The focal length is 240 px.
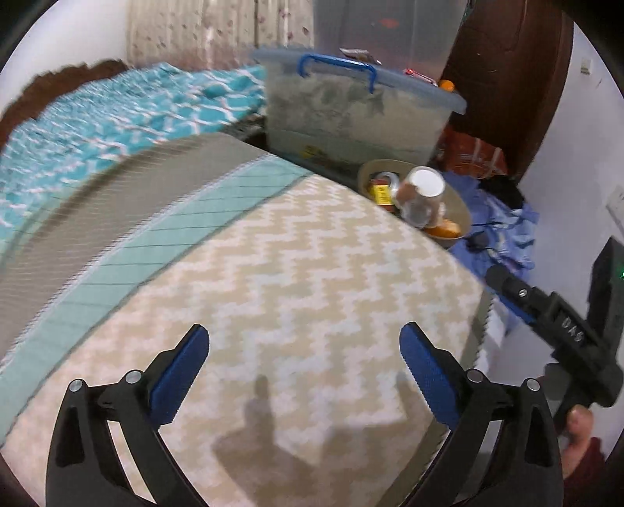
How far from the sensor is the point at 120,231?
0.775 ft

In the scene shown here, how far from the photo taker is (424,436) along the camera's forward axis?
133 mm

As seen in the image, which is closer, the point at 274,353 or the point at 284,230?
the point at 274,353

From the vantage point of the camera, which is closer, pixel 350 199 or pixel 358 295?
pixel 358 295

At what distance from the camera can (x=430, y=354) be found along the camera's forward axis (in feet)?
0.265

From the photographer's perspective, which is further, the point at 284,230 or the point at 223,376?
the point at 284,230

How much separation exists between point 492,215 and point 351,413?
2.646ft

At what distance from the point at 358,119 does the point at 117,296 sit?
0.482 metres

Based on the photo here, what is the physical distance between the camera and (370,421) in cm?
14.3

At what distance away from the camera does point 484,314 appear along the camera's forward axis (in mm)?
208

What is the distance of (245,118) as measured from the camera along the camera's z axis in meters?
0.507

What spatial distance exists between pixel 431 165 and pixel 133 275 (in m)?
1.167

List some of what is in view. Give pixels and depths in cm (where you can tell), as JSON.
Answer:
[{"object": "teal patterned cover", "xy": [117, 113]}, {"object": "cup", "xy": [422, 195], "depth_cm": 28.6}, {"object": "blue lid", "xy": [406, 82], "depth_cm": 29.0}, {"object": "zigzag tablecloth", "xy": [293, 280], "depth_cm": 21.5}]

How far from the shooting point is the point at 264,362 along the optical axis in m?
0.166

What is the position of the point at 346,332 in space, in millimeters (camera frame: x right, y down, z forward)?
(33, 58, 188)

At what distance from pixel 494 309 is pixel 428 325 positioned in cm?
10.8

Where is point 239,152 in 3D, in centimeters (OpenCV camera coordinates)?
(-11.3, -18.6, 36.7)

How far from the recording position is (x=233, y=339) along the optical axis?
175mm
